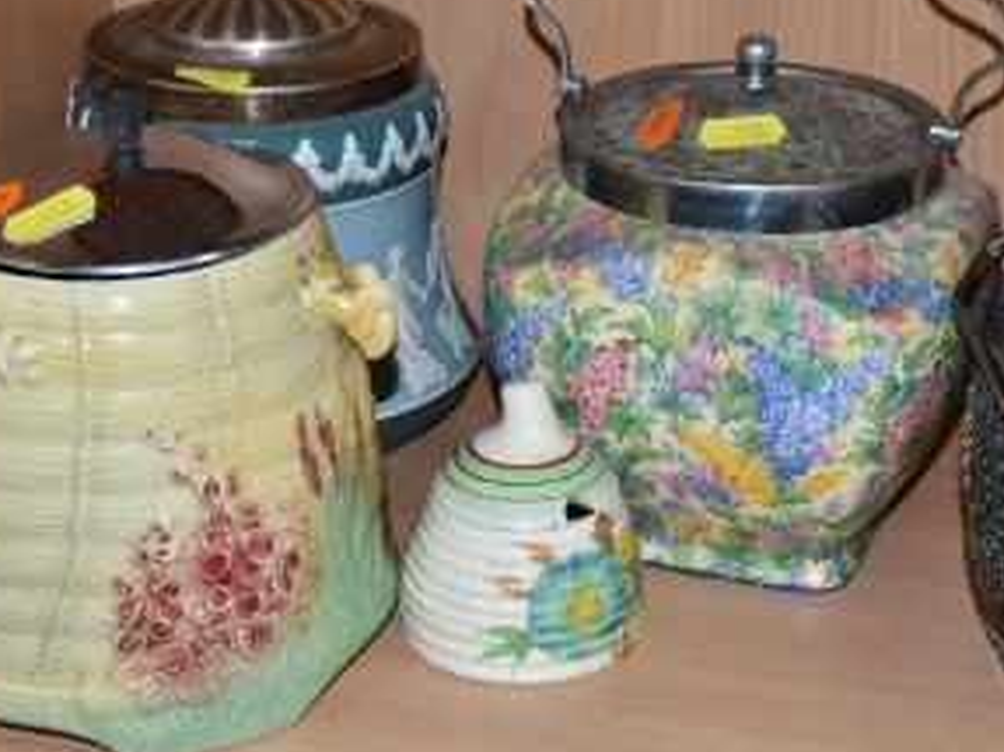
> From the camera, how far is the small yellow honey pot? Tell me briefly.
The camera is 942 mm from the small yellow honey pot.
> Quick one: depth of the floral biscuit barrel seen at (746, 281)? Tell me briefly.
The floral biscuit barrel seen at (746, 281) sits about 944 mm away.
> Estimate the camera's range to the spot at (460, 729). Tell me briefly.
Looks like 937 mm.
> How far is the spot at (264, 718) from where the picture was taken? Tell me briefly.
925 mm, roughly.
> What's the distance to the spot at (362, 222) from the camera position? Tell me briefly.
I'd estimate 1030 mm.
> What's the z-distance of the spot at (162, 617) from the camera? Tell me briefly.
897 mm.
